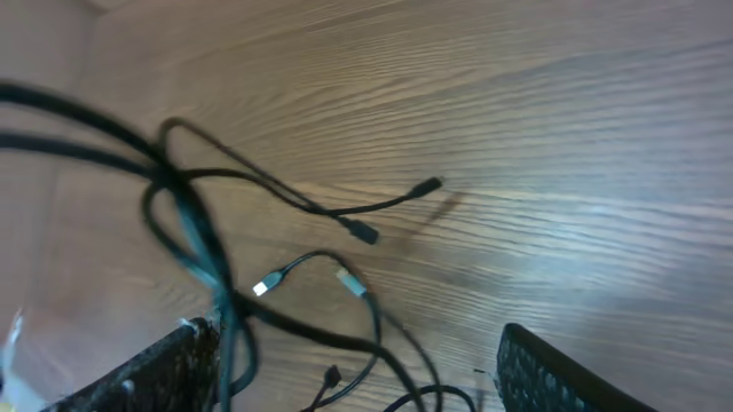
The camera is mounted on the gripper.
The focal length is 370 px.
What depth would a depth sensor at the camera report for point (317,74)?
a) 29.2 cm
b) 46.5 cm
=> b)
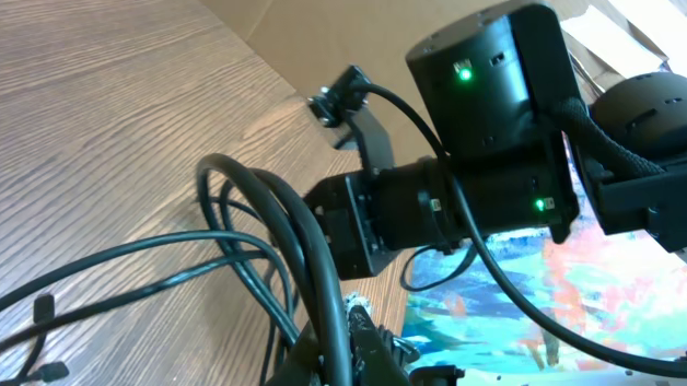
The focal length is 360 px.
What depth would a depth sensor at the camera report for point (130,47)?
a) 29.1 cm
b) 56.9 cm
=> b)
